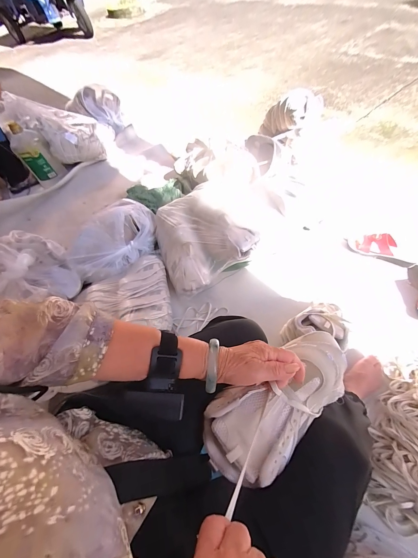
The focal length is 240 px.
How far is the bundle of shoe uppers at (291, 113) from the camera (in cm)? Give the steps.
Edge pixels: (258, 132), (322, 97)
True size ≈ 31.3 cm
Size in pixels = √((322 − 258)² + (132 − 97)²) = 73 px
Depth = focal length × true size ÷ size in pixels = 240 × 31.3 ÷ 73 = 102.9 cm
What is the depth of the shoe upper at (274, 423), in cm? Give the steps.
Edge pixels: (209, 460), (345, 356)
True size ≈ 23.8 cm
Size in pixels = √((345 − 209)² + (460 − 356)²) = 171 px
Depth = focal length × true size ÷ size in pixels = 240 × 23.8 ÷ 171 = 33.4 cm
